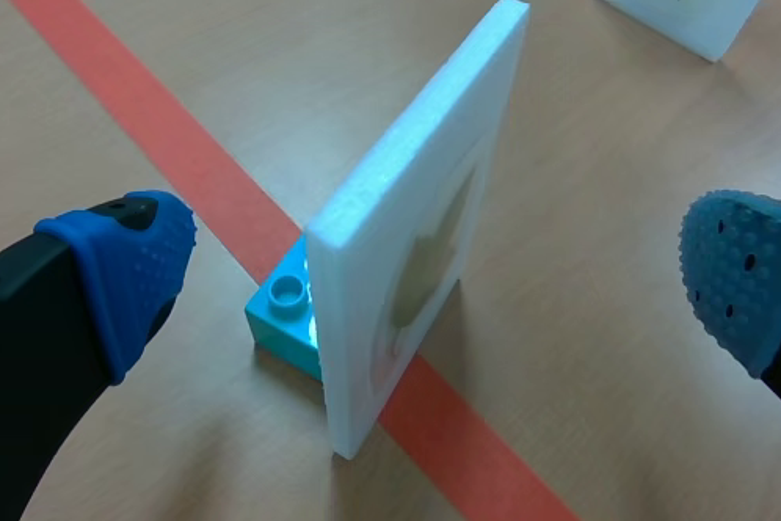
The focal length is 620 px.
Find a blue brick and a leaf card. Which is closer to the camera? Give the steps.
Blue brick: at (284, 317), depth ≈ 14.1 cm
Leaf card: at (424, 225), depth ≈ 10.6 cm
Compare the depths: 10.6 < 14.1
Answer: leaf card
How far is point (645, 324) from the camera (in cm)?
17.2
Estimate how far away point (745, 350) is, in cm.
9.5
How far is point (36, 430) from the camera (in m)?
0.080
